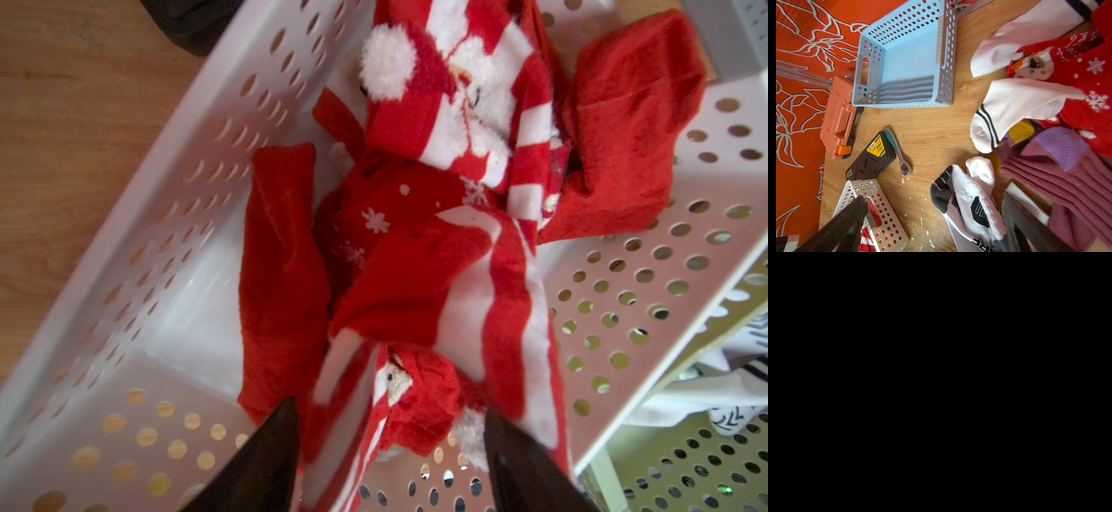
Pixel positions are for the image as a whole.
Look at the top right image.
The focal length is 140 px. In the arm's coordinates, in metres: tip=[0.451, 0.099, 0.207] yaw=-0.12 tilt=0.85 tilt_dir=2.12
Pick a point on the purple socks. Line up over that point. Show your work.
Purple socks: pixel (1064, 174)
Spot straight below the gripper: (991, 173)
Gap right in the image: about 0.082 m
Gap up in the image: about 0.009 m
Image right, in the arm's axes = (cos(yaw), sin(yaw)) = (cos(-0.12), sin(-0.12)) = (0.993, -0.120)
Image up, in the arm's axes = (-sin(yaw), cos(yaw)) = (0.120, 0.993)
Move = gap right * image right + gap up * image up = 0.082 * (0.993, -0.120) + 0.009 * (0.120, 0.993) = (0.083, -0.001) m
Target = tip + move = (0.451, 0.099) + (0.083, -0.001) = (0.534, 0.098) m
Length of the move = sqrt(0.083^2 + (-0.001)^2) = 0.083 m
Lined up to begin with (within 0.02 m)? 0.083 >= 0.02, so no
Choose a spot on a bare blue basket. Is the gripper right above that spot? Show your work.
Bare blue basket: pixel (903, 65)
Spot straight below the gripper: (991, 173)
Gap right in the image: about -0.242 m
Gap up in the image: about 0.261 m
Image right, in the arm's axes = (cos(yaw), sin(yaw)) = (cos(-0.12), sin(-0.12)) = (0.993, -0.120)
Image up, in the arm's axes = (-sin(yaw), cos(yaw)) = (0.120, 0.993)
Move = gap right * image right + gap up * image up = -0.242 * (0.993, -0.120) + 0.261 * (0.120, 0.993) = (-0.209, 0.288) m
Target = tip + move = (0.451, 0.099) + (-0.209, 0.288) = (0.242, 0.387) m
Length of the move = sqrt((-0.209)^2 + 0.288^2) = 0.356 m
Lined up (within 0.02 m)? 0.356 >= 0.02, so no
